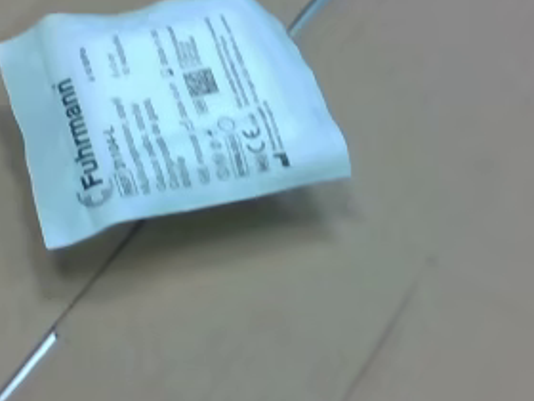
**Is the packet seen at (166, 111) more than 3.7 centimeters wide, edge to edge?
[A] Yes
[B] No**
A

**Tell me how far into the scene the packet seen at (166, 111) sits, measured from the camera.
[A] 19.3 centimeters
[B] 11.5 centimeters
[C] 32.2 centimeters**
C

